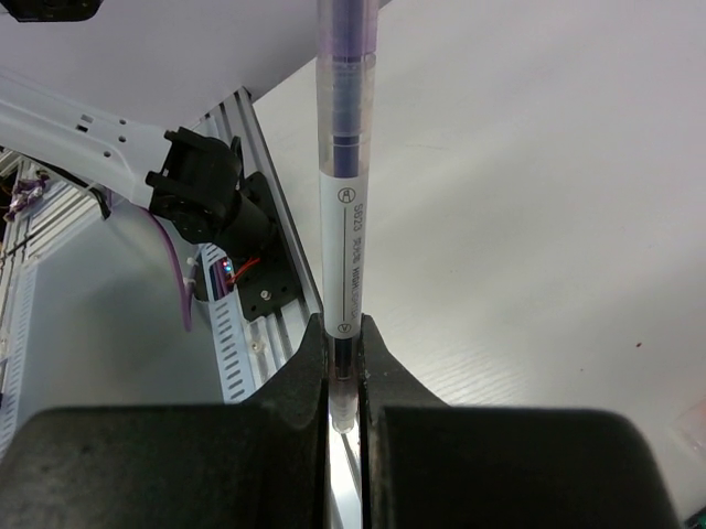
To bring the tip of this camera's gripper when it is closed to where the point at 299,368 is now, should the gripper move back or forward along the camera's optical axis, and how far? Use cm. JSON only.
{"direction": "back", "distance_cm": 5.2}

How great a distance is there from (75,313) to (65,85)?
326 millimetres

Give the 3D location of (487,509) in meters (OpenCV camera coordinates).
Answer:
(0.010, 0.017, 0.030)

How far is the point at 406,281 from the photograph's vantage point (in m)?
0.394

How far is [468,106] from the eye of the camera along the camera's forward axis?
1.472ft

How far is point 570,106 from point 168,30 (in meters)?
0.529

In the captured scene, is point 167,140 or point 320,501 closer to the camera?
point 320,501

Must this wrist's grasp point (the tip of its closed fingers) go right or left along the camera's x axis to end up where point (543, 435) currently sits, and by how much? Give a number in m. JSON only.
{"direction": "right", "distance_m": 0.017}

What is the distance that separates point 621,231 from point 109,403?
0.560 meters

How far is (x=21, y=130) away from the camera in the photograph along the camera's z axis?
33.4 cm

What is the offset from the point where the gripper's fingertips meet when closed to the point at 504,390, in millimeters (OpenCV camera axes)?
(115, 72, 168)

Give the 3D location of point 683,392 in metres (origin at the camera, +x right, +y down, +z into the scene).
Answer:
(0.209, 0.080, 0.268)

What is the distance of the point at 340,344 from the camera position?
11.7cm

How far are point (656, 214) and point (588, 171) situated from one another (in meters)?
0.064

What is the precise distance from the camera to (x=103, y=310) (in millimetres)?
597

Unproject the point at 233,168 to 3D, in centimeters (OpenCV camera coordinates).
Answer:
(-11.3, -9.4, 41.6)

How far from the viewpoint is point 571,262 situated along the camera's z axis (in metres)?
0.333

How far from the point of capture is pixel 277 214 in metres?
0.505

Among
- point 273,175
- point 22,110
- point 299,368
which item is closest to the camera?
point 299,368

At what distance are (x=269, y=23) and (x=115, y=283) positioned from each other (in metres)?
0.439

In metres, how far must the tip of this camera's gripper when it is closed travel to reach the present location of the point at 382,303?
0.250

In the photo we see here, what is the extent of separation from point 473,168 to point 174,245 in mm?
400

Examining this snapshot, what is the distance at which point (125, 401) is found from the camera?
499 mm

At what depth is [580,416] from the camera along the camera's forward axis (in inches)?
1.35

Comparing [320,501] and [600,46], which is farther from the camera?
[600,46]

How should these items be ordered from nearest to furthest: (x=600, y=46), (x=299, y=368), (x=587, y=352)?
(x=299, y=368)
(x=587, y=352)
(x=600, y=46)

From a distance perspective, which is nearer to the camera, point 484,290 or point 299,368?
point 299,368
